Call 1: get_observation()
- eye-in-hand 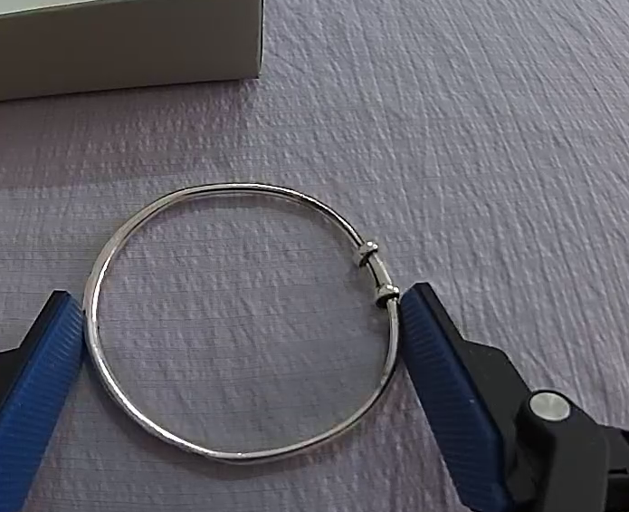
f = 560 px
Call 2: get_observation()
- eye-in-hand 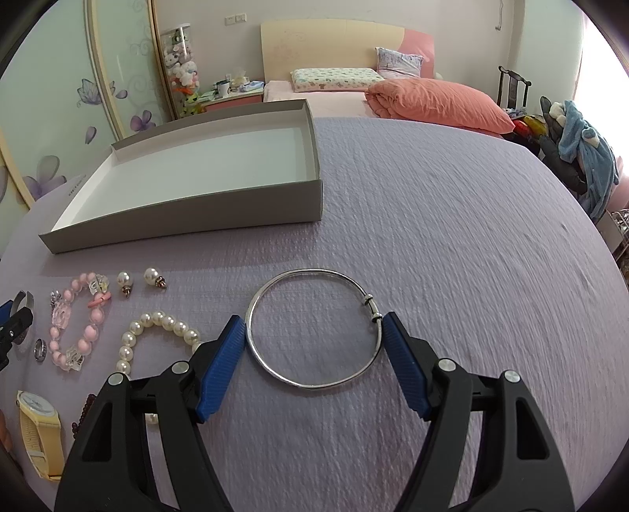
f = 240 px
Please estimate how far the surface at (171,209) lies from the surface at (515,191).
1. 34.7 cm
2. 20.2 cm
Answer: 1. 34.7 cm
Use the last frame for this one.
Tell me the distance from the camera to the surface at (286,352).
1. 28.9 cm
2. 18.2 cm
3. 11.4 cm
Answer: 3. 11.4 cm
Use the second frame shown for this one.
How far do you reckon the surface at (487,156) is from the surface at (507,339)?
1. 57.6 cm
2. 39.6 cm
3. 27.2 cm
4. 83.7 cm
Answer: 3. 27.2 cm
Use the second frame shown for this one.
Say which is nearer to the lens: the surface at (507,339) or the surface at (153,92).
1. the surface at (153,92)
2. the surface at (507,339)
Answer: 2. the surface at (507,339)
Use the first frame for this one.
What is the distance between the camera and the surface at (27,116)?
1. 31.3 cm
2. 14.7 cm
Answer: 2. 14.7 cm
